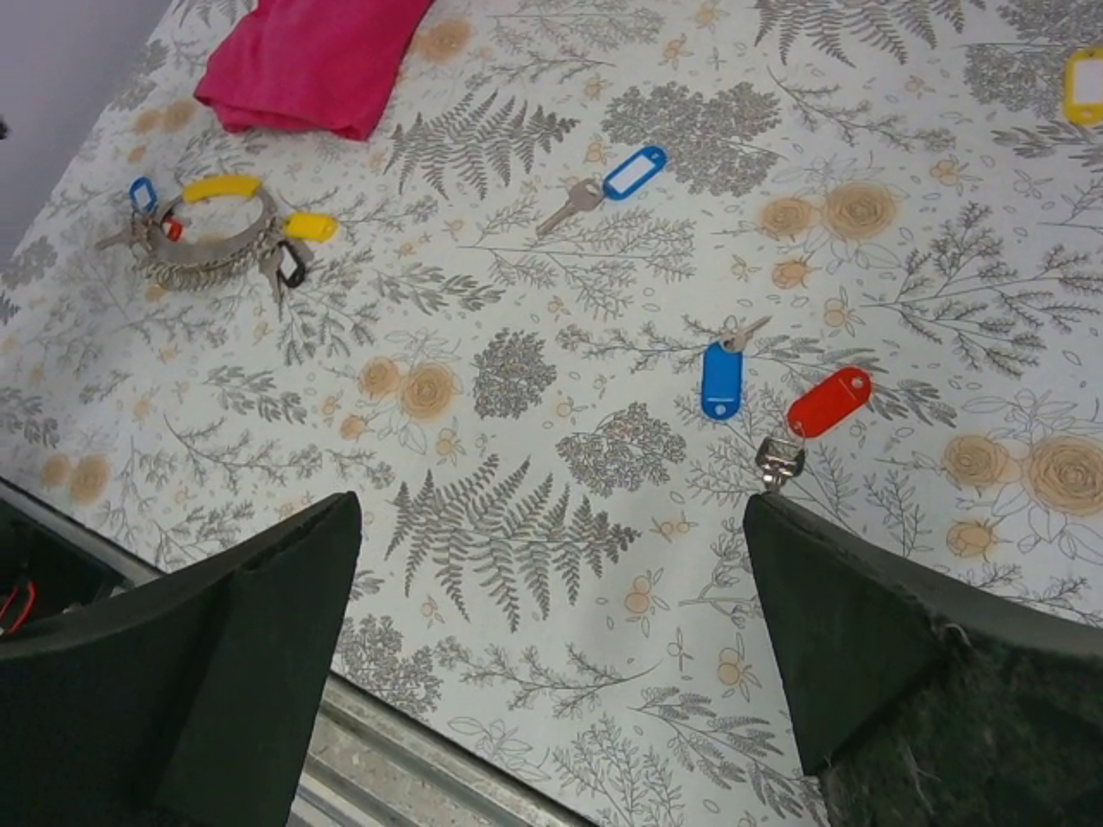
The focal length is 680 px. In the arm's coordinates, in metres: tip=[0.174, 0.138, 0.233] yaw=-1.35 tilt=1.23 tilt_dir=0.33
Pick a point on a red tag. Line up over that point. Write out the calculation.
Red tag: at (845, 391)
Spot straight below the gripper: (694, 596)
Error right in the picture ≈ 0.088 m
Error up in the picture ≈ 0.103 m
Picture right, in the arm's axes = (cos(yaw), sin(yaw)) = (cos(-1.35), sin(-1.35)) = (0.219, -0.976)
Picture up, in the arm's axes = (-sin(yaw), cos(yaw)) = (0.976, 0.219)
Move = error right × picture right + error up × picture up = 0.088 × (0.219, -0.976) + 0.103 × (0.976, 0.219) = (0.120, -0.063) m
New position = tip + move = (0.174, 0.138) + (0.120, -0.063) = (0.294, 0.075) m
Length of the move = √(0.120² + (-0.063)²) = 0.136 m
Lined up before moving (within 0.02 m)? 0.136 ≥ 0.02, so no
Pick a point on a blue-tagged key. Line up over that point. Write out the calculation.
Blue-tagged key: at (641, 167)
Spot straight below the gripper: (694, 596)
Error right in the picture ≈ -0.015 m
Error up in the picture ≈ 0.278 m
Picture right, in the arm's axes = (cos(yaw), sin(yaw)) = (cos(-1.35), sin(-1.35)) = (0.219, -0.976)
Picture up, in the arm's axes = (-sin(yaw), cos(yaw)) = (0.976, 0.219)
Move = error right × picture right + error up × picture up = -0.015 × (0.219, -0.976) + 0.278 × (0.976, 0.219) = (0.268, 0.076) m
New position = tip + move = (0.174, 0.138) + (0.268, 0.076) = (0.442, 0.214) m
Length of the move = √(0.268² + 0.076²) = 0.279 m
Lined up before moving (within 0.02 m)? 0.279 ≥ 0.02, so no
